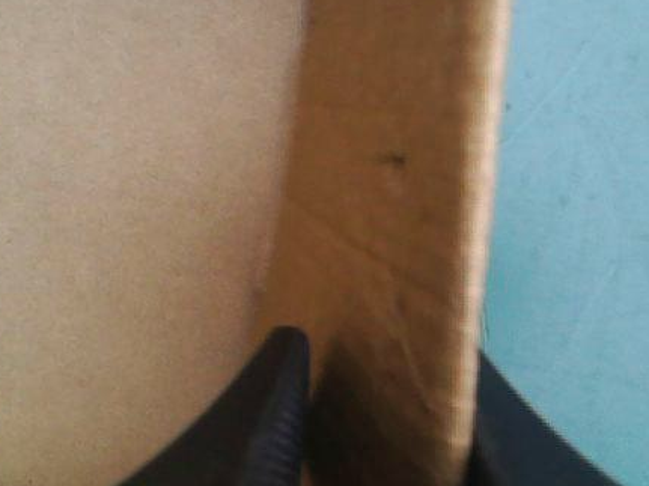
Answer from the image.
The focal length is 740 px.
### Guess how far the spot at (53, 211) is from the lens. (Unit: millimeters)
187 millimeters

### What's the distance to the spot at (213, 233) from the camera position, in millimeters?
187 millimeters

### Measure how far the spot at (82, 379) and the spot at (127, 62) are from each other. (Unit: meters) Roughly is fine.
0.08 meters

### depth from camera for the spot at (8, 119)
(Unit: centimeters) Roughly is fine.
18 centimeters

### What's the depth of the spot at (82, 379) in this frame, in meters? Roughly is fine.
0.19 meters

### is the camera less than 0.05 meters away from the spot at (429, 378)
No

